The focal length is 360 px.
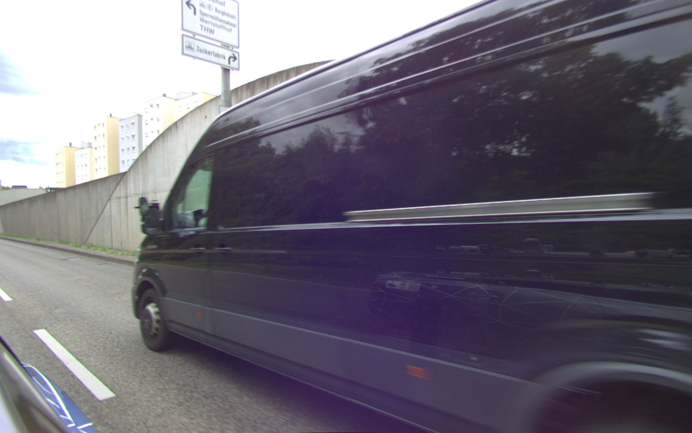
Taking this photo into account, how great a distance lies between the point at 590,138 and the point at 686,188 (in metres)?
0.34

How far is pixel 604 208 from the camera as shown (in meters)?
1.37

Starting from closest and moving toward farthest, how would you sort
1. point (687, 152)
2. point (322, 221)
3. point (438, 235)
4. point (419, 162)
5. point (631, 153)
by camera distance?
1. point (687, 152)
2. point (631, 153)
3. point (438, 235)
4. point (419, 162)
5. point (322, 221)

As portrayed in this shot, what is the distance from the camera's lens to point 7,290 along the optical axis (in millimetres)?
8066

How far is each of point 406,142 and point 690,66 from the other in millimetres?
1136

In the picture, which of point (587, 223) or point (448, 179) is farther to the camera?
point (448, 179)

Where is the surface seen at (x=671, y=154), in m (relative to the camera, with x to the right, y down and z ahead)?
(1.17, -0.21, 1.27)

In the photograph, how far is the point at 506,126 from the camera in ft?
5.30

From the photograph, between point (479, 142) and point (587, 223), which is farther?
point (479, 142)

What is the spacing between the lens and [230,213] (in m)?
3.29

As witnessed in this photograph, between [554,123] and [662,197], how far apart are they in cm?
46

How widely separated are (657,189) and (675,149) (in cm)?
14

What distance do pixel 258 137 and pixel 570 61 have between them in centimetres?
211

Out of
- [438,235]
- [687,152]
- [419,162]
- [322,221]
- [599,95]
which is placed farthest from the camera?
[322,221]

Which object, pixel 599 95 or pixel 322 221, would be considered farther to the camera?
pixel 322 221

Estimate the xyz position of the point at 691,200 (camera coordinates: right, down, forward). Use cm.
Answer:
(120, -5, 123)

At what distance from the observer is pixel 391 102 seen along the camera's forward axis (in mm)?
2088

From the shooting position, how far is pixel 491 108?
5.44 ft

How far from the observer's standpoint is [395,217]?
199 cm

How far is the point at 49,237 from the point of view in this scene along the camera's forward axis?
983 inches

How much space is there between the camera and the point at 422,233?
6.10 ft

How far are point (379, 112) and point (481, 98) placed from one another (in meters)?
0.61

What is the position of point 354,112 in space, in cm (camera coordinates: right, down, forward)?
(9, -62, 225)
